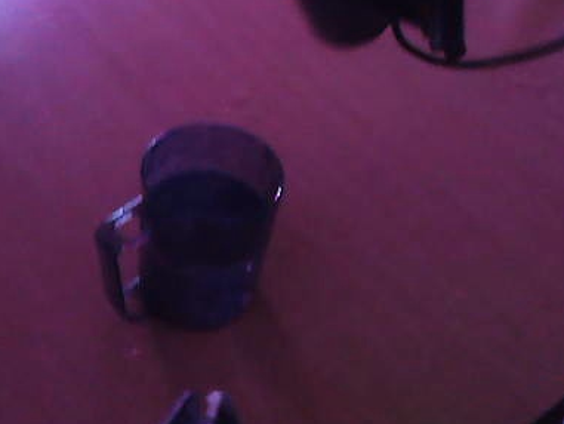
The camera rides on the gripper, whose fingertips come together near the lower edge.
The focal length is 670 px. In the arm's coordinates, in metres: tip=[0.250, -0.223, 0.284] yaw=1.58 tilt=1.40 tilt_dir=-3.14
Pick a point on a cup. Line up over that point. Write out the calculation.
Cup: pixel (203, 224)
Where the gripper would land: below the image
Gap right in the image ≈ -0.016 m
Gap up in the image ≈ 0.192 m
Image right, in the arm's axes = (cos(yaw), sin(yaw)) = (cos(1.58), sin(1.58)) = (-0.009, 1.000)
Image up, in the arm's axes = (-sin(yaw), cos(yaw)) = (-1.000, -0.009)
Move = gap right × image right + gap up × image up = -0.016 × (-0.009, 1.000) + 0.192 × (-1.000, -0.009) = (-0.192, -0.018) m
New position = tip + move = (0.250, -0.223) + (-0.192, -0.018) = (0.058, -0.241) m
Distance to move = √((-0.192)² + (-0.018)²) = 0.193 m
Lined up before the move (within 0.02 m)? 0.193 ≥ 0.02, so no
